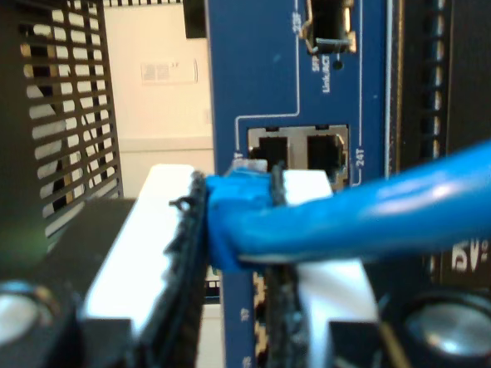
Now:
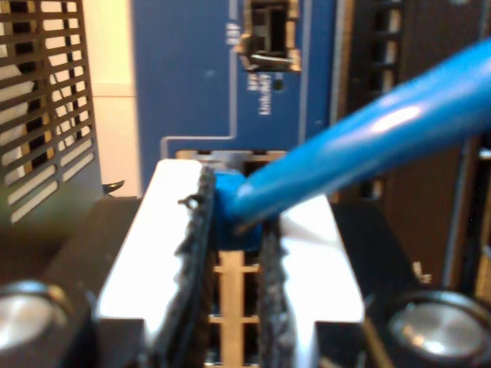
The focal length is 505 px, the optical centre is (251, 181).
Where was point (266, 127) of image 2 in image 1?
[328, 103]
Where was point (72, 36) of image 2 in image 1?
[98, 82]
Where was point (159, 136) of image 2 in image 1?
[233, 116]
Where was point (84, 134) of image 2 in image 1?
[109, 175]
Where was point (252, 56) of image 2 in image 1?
[314, 40]
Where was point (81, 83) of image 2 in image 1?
[107, 126]
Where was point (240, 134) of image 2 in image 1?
[304, 111]
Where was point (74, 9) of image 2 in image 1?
[99, 57]
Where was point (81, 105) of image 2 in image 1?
[106, 146]
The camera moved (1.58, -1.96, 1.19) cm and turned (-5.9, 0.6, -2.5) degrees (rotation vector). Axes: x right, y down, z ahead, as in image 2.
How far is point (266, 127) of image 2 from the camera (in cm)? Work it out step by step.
Match in image 1: (328, 103)
Lens distortion: small
With the camera's turn undone = (328, 103) rotated by (5.9, -0.6, 2.5) degrees = (329, 52)
Shift in y = 52 − 127 = -75 px
Pixels from centre = 52 − 181 = -129 px
Depth = (focal length × move down − pixels from centre × move ahead) ÷ shift = (505 × (-1.96) − (-129) × 1.19) ÷ (-75) = (-989.8 − (-153.51)) ÷ (-75) = -836.29 ÷ (-75) = 11.2 cm
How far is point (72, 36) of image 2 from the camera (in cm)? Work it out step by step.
Match in image 1: (98, 82)
Lens distortion: small
With the camera's turn undone = (98, 82) rotated by (5.9, -0.6, 2.5) degrees = (94, 19)
Shift in x = 94 − 72 = 22 px
Pixels from centre = 94 − 251 = -157 px
Depth = (focal length × move right − pixels from centre × move ahead) ÷ shift = (505 × 1.58 − (-157) × 1.19) ÷ 22 = (797.9 − (-186.83)) ÷ 22 = 984.73 ÷ 22 = 44.8 cm
